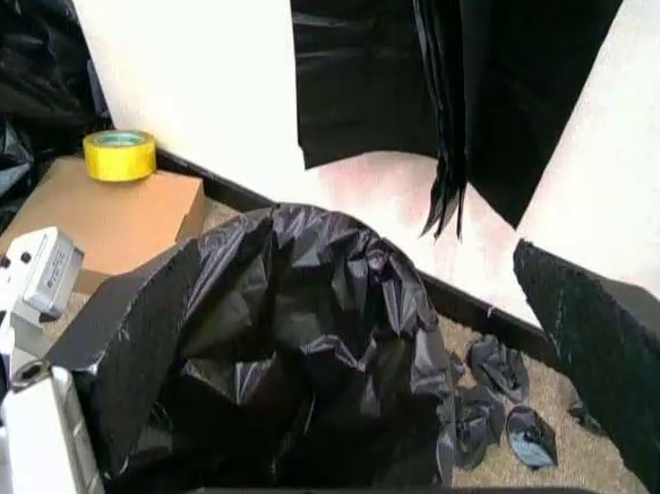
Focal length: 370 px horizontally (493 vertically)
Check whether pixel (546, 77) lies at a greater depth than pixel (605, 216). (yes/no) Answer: No.
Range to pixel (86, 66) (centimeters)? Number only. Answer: 71
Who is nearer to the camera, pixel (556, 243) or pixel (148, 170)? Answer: pixel (556, 243)
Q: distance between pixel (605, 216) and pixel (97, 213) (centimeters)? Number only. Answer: 75
